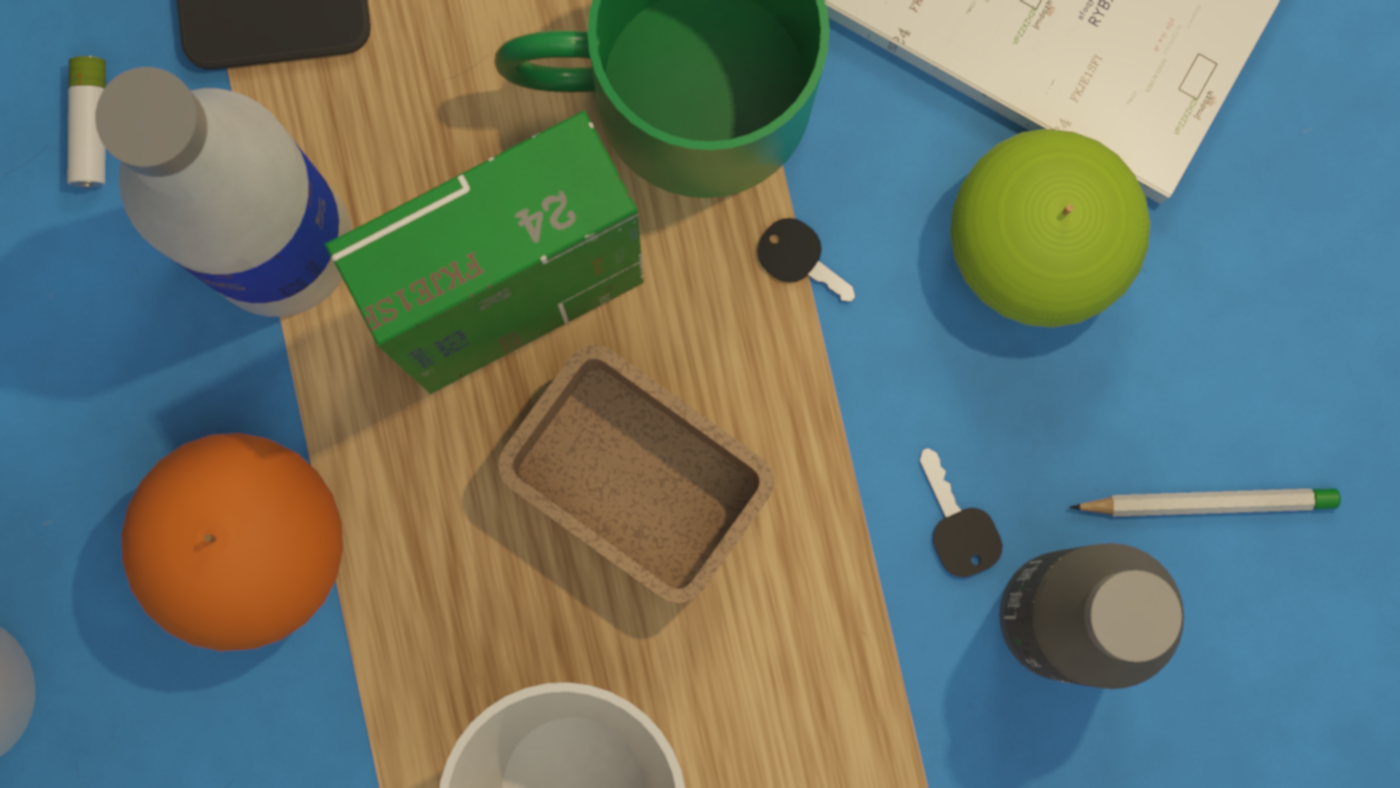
The distance from the camera to the tray near x=636, y=473 is 35.6 inches.
Looking through the camera, the pencil near x=1215, y=502 is about 35.5 inches away.
The estimated depth of the mug near x=689, y=84 from the camera is 36.1 inches.
From the lens, the bottle near x=222, y=191 is about 29.1 inches away.
For the point at x=69, y=642 versus the point at x=434, y=318, closer to the camera is the point at x=434, y=318.
